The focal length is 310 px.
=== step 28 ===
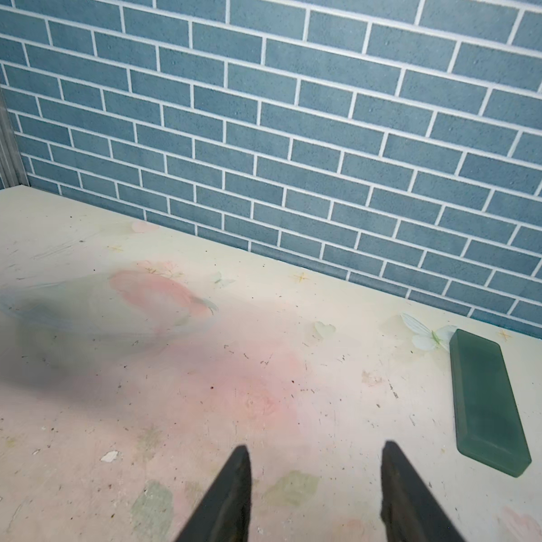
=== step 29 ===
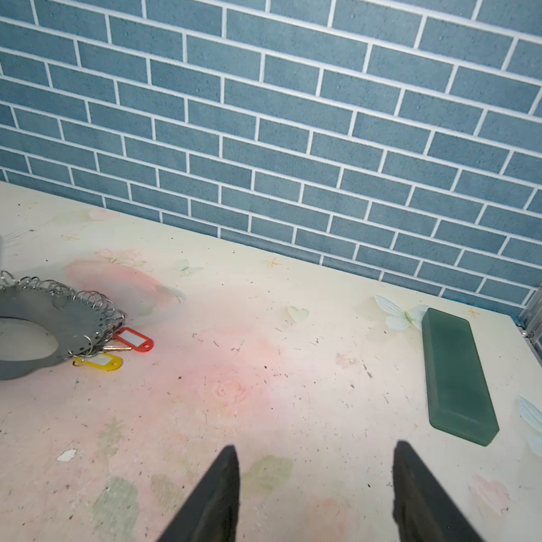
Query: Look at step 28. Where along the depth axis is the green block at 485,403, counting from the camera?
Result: The depth is 0.377 metres.
